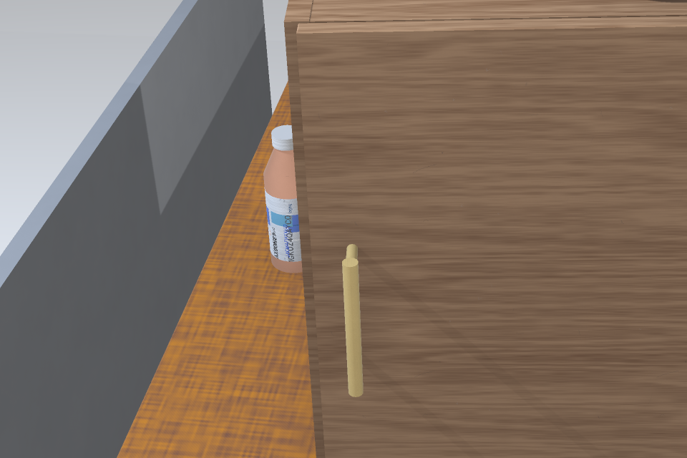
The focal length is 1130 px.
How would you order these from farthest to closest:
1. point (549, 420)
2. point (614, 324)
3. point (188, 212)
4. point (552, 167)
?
point (188, 212) → point (549, 420) → point (614, 324) → point (552, 167)

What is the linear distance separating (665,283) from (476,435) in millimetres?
196

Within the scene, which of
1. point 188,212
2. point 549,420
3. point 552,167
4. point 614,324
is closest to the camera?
point 552,167

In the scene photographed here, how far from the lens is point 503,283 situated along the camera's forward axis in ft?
2.616

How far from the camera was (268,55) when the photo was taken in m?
3.409

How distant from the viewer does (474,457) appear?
2.937 ft

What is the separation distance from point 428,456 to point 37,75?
2.724m

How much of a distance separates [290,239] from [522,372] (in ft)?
1.312

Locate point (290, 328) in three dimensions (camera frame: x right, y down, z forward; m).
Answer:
(-0.053, 0.100, 1.129)

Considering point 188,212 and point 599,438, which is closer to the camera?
point 599,438

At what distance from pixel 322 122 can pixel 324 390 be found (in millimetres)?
233

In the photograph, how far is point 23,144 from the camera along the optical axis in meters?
3.010

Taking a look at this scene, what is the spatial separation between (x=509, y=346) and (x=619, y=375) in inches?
3.45

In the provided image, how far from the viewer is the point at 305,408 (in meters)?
1.032

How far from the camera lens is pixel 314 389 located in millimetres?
882

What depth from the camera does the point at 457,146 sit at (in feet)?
2.417

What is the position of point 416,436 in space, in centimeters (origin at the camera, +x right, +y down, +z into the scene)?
(5.7, 16.3, 88.5)

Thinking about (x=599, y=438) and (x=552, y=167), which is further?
(x=599, y=438)

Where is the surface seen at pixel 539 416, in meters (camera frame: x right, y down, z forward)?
(0.151, 0.145, 0.868)

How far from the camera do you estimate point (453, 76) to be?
2.326 ft

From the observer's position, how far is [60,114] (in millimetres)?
3148

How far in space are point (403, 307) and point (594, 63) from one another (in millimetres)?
226

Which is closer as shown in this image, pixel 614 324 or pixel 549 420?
pixel 614 324
